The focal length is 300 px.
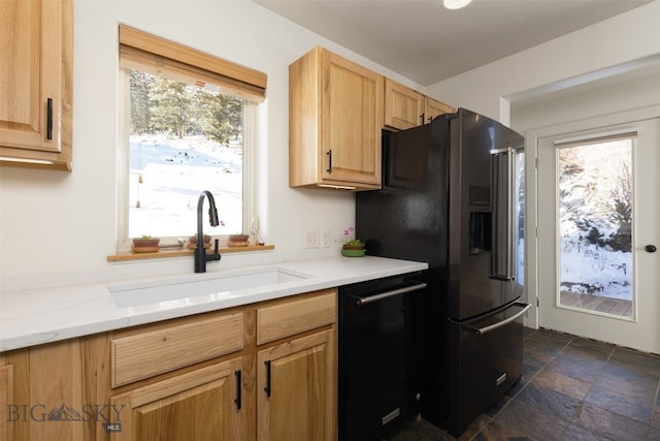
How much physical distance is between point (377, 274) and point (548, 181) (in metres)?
2.65

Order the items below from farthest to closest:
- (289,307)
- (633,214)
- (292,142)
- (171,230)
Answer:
1. (633,214)
2. (292,142)
3. (171,230)
4. (289,307)

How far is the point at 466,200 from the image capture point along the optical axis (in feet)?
5.47

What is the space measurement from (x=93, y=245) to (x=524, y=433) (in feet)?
7.89

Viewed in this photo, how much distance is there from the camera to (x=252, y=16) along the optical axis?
73.2 inches

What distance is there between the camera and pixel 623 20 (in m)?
1.95

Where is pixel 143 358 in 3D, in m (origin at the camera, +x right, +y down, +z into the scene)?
(-0.56, 0.42, 0.90)

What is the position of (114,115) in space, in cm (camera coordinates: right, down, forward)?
(-101, -49, 140)

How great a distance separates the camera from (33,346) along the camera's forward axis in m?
0.76

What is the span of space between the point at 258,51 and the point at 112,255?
1.43 m

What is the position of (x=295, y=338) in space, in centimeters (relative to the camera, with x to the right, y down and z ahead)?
(-15, 49, 125)

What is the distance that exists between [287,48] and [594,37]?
211 centimetres

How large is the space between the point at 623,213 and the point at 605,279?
0.63m

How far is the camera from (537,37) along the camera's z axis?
2205 mm

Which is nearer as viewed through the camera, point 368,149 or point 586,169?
point 368,149

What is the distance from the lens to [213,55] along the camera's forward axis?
66.5 inches

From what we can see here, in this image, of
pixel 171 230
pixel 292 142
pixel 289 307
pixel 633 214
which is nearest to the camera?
pixel 289 307

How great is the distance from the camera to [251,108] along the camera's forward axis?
194 centimetres

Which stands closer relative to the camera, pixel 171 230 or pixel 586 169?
pixel 171 230

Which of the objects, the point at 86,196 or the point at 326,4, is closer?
the point at 86,196

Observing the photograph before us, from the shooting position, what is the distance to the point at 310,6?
1.91m

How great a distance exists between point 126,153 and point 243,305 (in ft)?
3.43

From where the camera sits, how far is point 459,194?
5.39 ft
